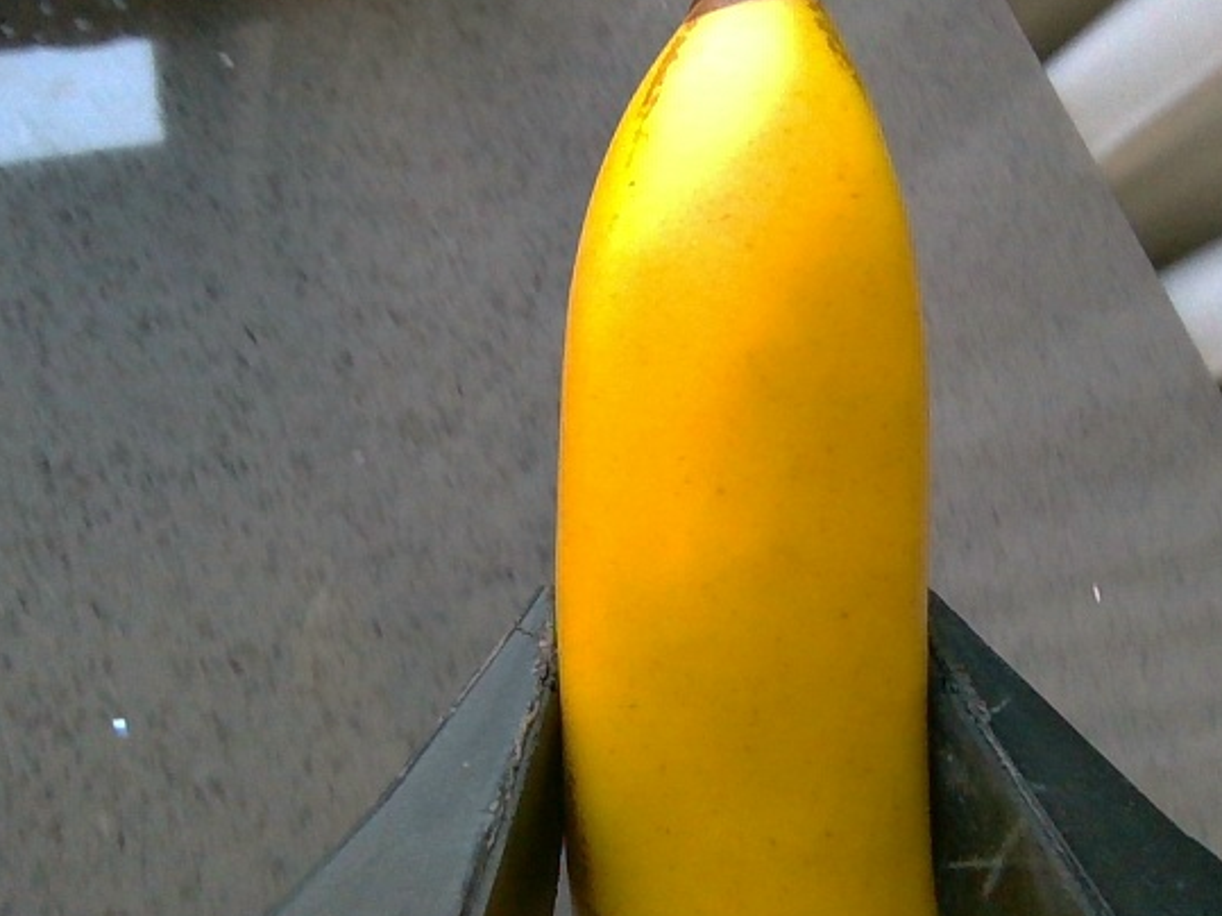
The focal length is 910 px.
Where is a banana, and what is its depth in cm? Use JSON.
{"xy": [747, 540], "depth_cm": 7.3}
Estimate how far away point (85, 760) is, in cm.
21.6
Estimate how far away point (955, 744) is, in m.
0.077
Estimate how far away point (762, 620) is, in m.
0.073
